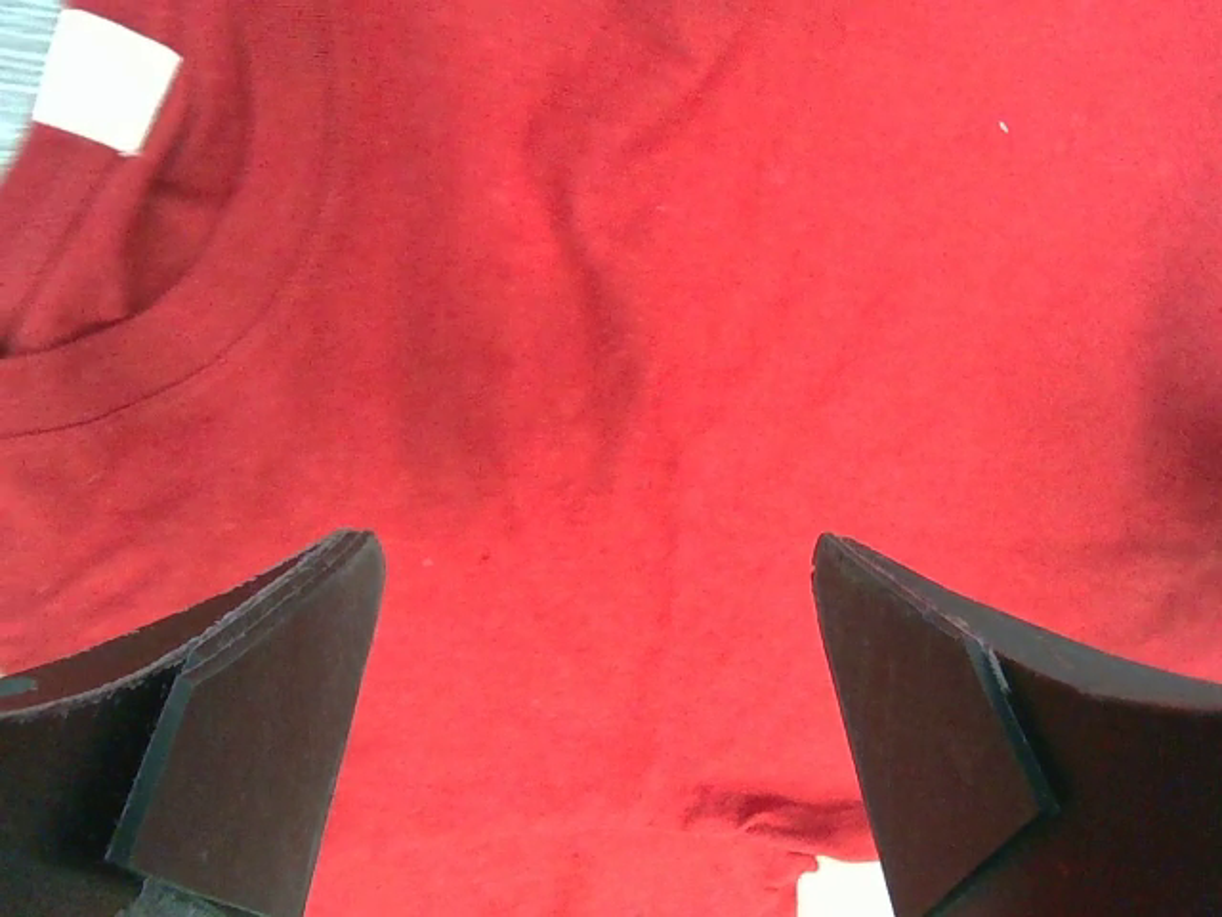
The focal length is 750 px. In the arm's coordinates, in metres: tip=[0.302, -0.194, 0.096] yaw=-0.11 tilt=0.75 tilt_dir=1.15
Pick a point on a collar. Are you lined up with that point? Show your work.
Collar: pixel (115, 373)
Spot straight below the gripper: (523, 481)
Error right in the image ≈ -0.103 m
Error up in the image ≈ 0.034 m
Image right, in the arm's axes = (cos(yaw), sin(yaw)) = (cos(-0.11), sin(-0.11)) = (0.994, -0.110)
Image up, in the arm's axes = (-sin(yaw), cos(yaw)) = (0.110, 0.994)
Move = error right × image right + error up × image up = -0.103 × (0.994, -0.110) + 0.034 × (0.110, 0.994) = (-0.099, 0.045) m
New position = tip + move = (0.302, -0.194) + (-0.099, 0.045) = (0.203, -0.149) m
Length of the move = √((-0.099)² + 0.045²) = 0.109 m
Lined up (within 0.02 m)? 0.109 ≥ 0.02, so no
